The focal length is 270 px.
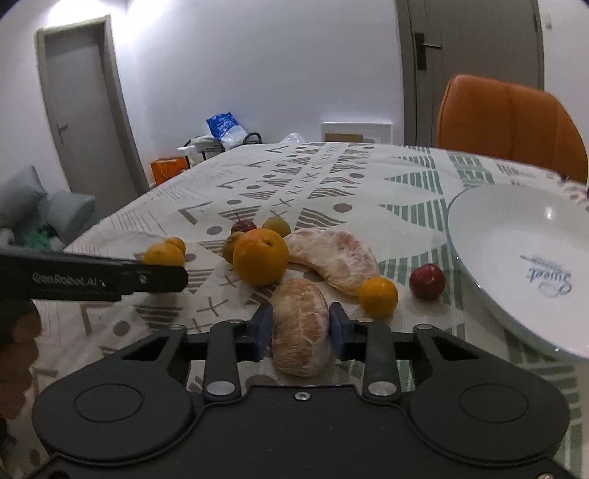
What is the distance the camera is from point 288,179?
36.9 cm

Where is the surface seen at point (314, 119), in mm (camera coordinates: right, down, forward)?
(78, -815, 1689)

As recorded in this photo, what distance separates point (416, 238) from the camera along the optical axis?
22.4 centimetres

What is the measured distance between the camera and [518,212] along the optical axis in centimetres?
20.3

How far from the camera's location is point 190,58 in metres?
1.708

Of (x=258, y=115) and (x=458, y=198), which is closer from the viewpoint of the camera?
(x=458, y=198)

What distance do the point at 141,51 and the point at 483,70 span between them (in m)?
2.771

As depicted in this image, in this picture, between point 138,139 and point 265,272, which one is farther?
point 138,139

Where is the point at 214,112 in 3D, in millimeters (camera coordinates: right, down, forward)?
(-697, -1032, 1937)

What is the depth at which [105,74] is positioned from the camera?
1771mm

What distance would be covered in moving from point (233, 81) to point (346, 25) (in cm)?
92.1

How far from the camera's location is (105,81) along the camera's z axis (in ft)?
5.987

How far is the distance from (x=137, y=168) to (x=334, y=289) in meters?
2.842

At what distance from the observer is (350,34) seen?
1.274m

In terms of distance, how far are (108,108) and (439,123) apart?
2.854 m

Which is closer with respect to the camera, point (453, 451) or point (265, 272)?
point (453, 451)

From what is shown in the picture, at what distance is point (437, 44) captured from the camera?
1098 millimetres

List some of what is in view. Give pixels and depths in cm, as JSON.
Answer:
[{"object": "white plate", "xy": [515, 235], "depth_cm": 19.8}]
